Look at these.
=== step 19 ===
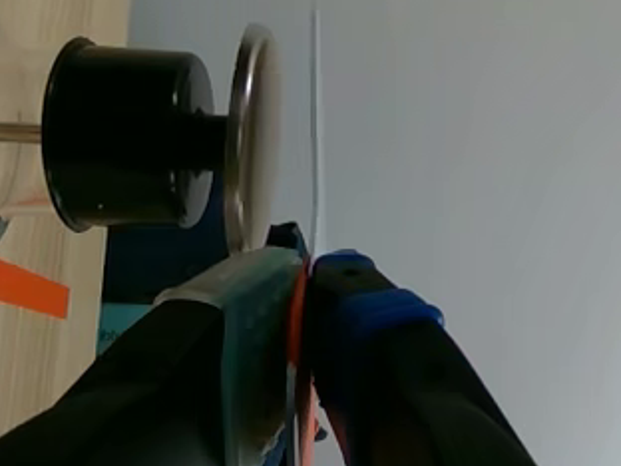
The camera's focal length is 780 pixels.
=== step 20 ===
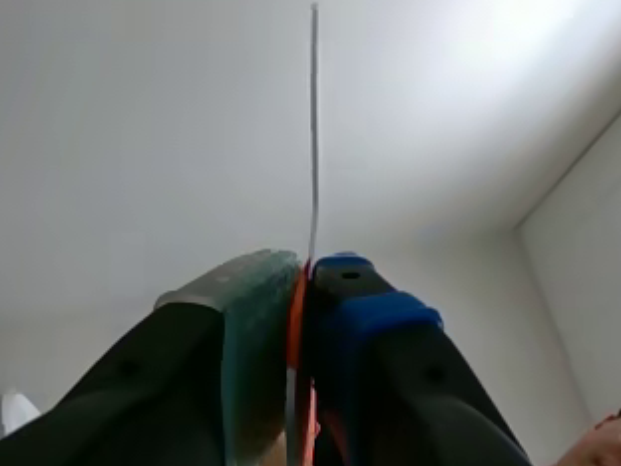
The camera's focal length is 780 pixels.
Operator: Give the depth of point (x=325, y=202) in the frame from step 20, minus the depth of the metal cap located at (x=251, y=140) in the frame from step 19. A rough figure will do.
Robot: 82 inches.
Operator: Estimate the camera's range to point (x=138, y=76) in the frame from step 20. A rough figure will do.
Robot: 59 inches.
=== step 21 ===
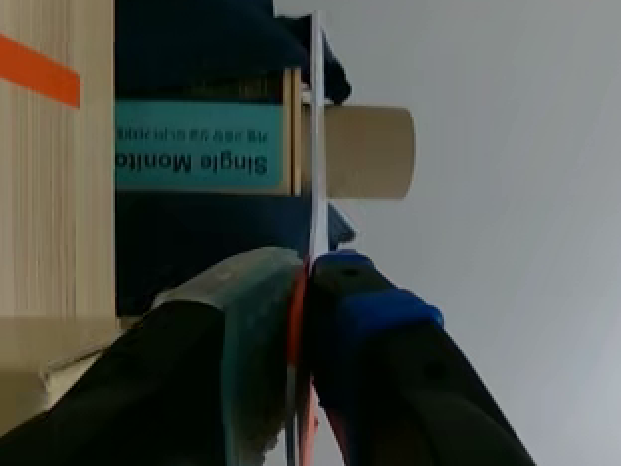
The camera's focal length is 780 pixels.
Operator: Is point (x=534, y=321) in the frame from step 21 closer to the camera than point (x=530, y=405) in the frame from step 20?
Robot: Yes.
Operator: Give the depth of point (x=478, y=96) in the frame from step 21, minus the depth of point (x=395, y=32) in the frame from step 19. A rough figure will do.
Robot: 6 inches.
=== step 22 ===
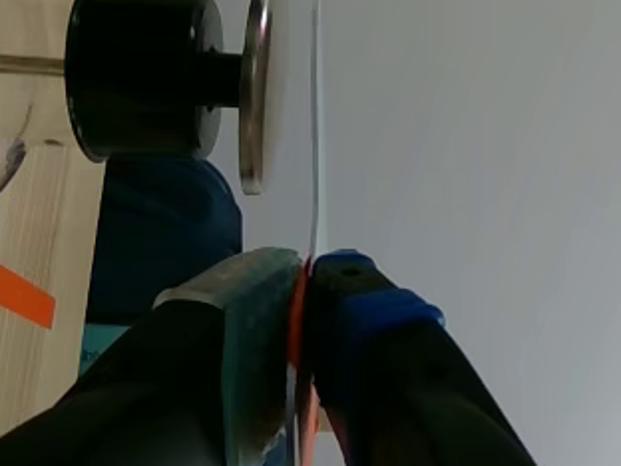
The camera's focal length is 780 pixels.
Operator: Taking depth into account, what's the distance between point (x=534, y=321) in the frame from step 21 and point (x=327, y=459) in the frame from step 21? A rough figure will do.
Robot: 30 inches.
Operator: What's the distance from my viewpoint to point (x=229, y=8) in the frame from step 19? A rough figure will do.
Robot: 36 inches.
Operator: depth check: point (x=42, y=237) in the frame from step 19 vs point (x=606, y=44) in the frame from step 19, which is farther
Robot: Point (x=606, y=44) in the frame from step 19.
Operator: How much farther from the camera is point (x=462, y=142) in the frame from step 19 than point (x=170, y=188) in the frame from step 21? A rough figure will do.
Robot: 16 inches.
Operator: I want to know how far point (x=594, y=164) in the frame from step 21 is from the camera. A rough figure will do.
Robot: 45 inches.
